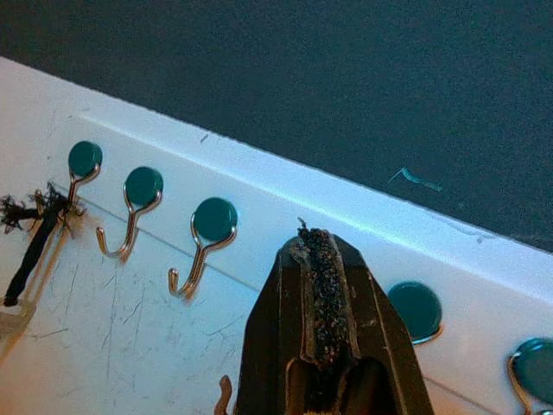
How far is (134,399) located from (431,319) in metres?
0.13

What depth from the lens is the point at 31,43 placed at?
220 millimetres

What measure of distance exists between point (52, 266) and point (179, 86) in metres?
0.12

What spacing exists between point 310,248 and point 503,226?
73 mm

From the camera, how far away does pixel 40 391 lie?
0.549 ft

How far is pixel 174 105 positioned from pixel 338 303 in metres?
0.14

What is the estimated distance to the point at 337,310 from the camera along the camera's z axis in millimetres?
74

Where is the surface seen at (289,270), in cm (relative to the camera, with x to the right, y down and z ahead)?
(0.1, 1.8, 8.4)

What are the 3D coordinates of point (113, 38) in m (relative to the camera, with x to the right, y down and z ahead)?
(-0.097, -0.088, 0.195)

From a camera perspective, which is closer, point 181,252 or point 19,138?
point 181,252

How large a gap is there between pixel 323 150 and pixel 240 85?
2.09 inches

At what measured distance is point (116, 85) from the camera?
188 millimetres

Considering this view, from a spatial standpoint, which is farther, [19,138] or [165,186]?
[19,138]

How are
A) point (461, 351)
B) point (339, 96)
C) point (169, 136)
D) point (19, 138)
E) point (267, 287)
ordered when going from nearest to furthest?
1. point (267, 287)
2. point (461, 351)
3. point (339, 96)
4. point (169, 136)
5. point (19, 138)

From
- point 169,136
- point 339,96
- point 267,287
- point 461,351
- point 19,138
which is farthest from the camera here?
point 19,138

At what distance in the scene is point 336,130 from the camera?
0.14m

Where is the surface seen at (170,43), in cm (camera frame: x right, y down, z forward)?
(-5.9, -7.9, 18.1)

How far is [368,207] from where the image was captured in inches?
5.21

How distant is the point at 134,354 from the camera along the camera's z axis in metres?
0.15

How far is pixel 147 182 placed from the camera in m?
0.16

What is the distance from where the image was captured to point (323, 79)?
0.15 m

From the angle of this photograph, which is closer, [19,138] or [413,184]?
[413,184]

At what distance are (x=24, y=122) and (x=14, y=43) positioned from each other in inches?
2.47
